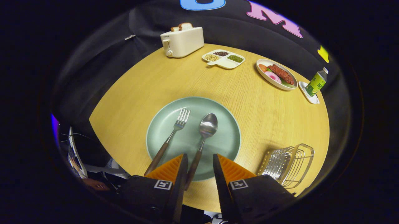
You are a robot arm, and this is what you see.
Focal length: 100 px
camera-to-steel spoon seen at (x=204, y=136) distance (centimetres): 21.0
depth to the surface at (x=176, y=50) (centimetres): 35.0
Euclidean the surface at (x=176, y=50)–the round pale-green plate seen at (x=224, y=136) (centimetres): 44.2
